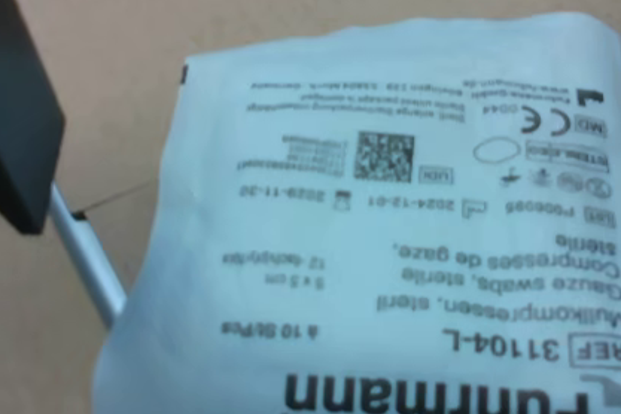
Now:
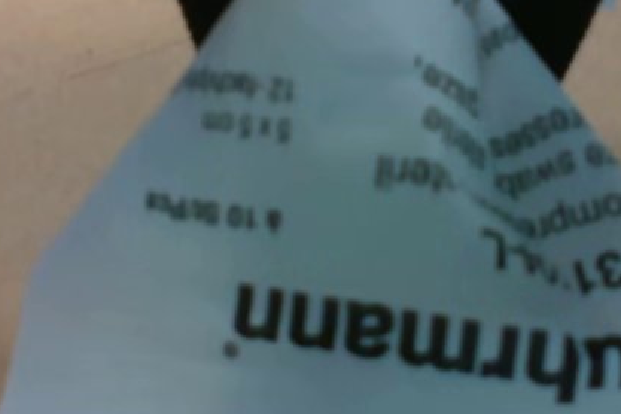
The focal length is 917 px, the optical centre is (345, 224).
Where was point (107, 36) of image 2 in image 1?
hidden
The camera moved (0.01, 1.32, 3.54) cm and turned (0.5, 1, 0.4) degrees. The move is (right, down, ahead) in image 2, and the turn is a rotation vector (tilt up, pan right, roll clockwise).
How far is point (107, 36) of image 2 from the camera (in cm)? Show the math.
In image 1: hidden, so can't triangulate
Depth by eye ≈ 14.3 cm
